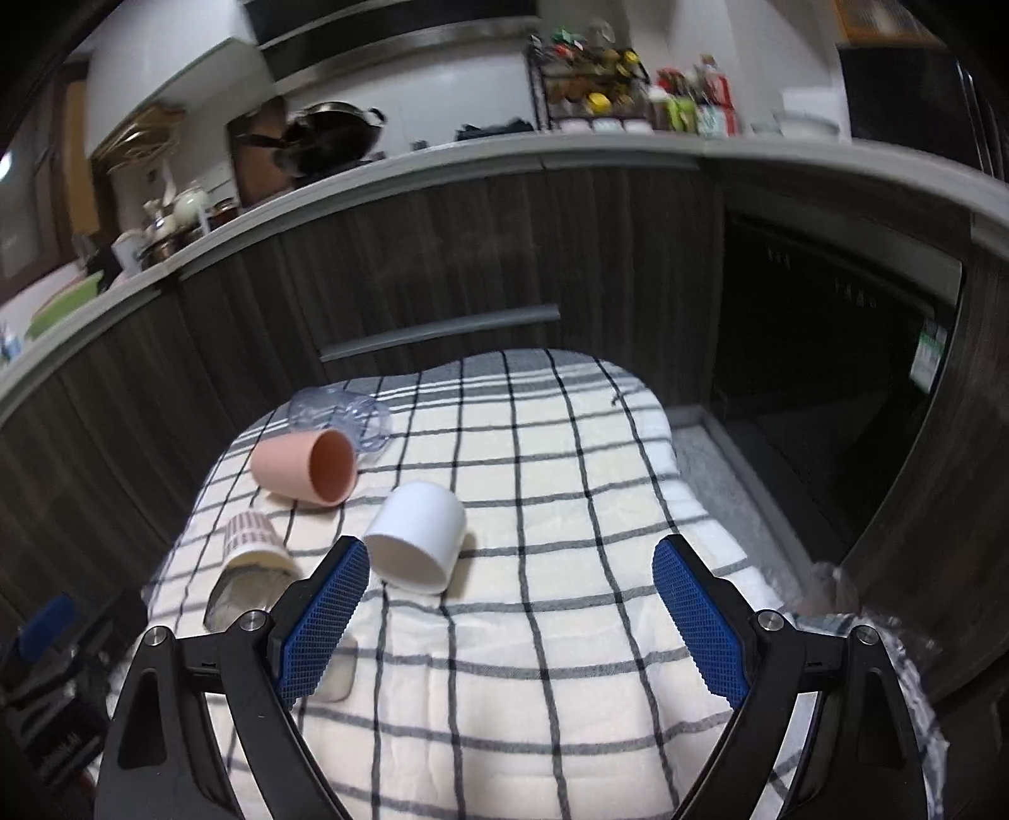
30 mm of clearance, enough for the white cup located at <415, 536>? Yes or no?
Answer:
No.
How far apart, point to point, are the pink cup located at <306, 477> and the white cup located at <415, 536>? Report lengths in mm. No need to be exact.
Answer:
Straight line: 145 mm.
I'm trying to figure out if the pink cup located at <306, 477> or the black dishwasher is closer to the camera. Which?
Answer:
Looks like the pink cup.
